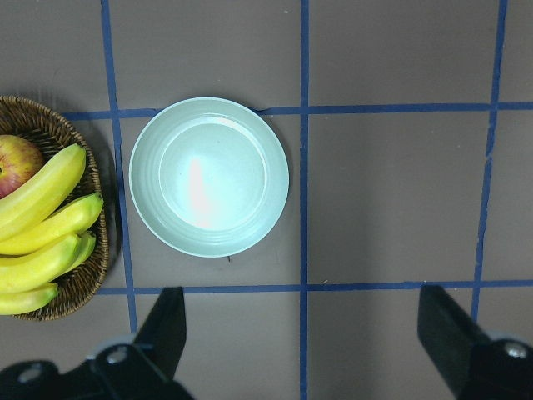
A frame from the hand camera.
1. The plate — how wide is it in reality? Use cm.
roughly 19.7 centimeters
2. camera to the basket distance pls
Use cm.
roughly 49.5 centimeters
